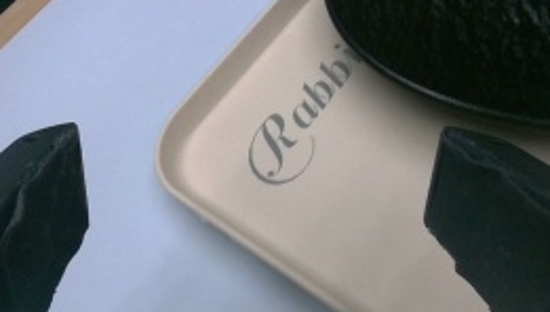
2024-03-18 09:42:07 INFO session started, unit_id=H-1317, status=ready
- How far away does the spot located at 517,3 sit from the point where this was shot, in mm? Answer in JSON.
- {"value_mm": 203}
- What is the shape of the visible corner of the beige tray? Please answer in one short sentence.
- The visible corner of the tray is rounded.
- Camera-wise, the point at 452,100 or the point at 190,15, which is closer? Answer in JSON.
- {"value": "point at 452,100"}
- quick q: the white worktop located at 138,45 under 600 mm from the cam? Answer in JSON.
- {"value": true}
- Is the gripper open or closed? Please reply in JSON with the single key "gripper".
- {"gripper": "open"}
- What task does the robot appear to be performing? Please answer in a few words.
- Possibly handling tableware
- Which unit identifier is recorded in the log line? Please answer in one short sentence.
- The recorded unit identifier is H-1317.
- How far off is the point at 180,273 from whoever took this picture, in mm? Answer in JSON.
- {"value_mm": 183}
